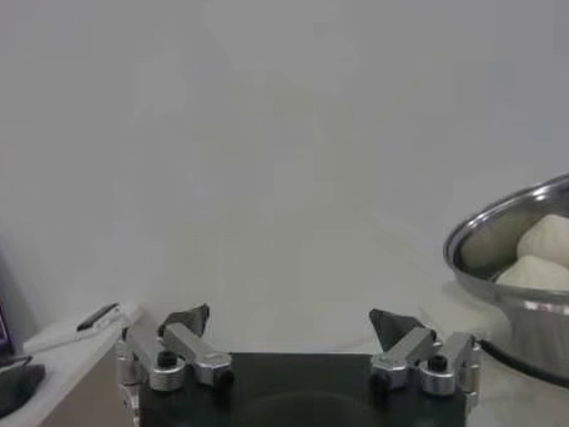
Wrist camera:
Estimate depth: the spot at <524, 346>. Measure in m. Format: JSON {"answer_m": 0.302}
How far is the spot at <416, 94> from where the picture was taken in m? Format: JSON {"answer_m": 0.673}
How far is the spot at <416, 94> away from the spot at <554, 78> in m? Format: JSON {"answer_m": 0.210}
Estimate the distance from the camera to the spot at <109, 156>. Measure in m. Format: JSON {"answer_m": 0.731}
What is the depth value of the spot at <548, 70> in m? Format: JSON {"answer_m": 0.649}
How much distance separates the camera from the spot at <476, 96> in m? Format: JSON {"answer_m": 0.665}
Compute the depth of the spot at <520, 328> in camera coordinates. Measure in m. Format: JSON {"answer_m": 0.299}
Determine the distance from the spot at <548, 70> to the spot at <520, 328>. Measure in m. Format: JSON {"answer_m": 0.523}
